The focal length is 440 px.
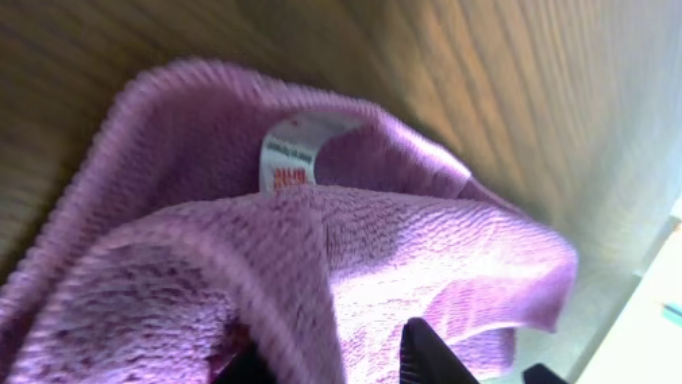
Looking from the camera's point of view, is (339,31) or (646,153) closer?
(339,31)

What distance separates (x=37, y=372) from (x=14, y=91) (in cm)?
5.3

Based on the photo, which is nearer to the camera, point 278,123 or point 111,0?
point 111,0

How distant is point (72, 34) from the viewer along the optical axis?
0.258ft

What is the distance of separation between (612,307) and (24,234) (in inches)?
39.09

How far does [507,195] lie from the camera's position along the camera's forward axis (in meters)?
0.247

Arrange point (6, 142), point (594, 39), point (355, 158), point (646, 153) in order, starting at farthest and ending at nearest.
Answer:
point (646, 153) > point (594, 39) > point (355, 158) > point (6, 142)

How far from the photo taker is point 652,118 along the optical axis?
1.286ft

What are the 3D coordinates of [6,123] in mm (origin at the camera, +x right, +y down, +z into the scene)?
(-60, -12, 78)

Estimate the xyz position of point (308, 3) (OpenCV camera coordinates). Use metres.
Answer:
(-0.008, -0.047, 0.108)

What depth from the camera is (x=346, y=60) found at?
0.407ft

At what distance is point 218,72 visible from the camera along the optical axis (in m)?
0.093

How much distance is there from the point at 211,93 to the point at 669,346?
2.437 metres

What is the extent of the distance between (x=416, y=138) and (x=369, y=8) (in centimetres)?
4.6

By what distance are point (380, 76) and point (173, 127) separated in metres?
0.070

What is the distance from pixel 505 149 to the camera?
219mm

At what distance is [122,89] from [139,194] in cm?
2.1

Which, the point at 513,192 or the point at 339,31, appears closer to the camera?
the point at 339,31

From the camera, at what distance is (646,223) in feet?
2.157

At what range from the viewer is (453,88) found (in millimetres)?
165

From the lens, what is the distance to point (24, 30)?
74 mm

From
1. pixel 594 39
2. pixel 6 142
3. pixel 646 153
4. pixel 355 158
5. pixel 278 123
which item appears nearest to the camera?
pixel 6 142

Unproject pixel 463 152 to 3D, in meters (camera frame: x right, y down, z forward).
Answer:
(0.054, -0.018, 0.192)
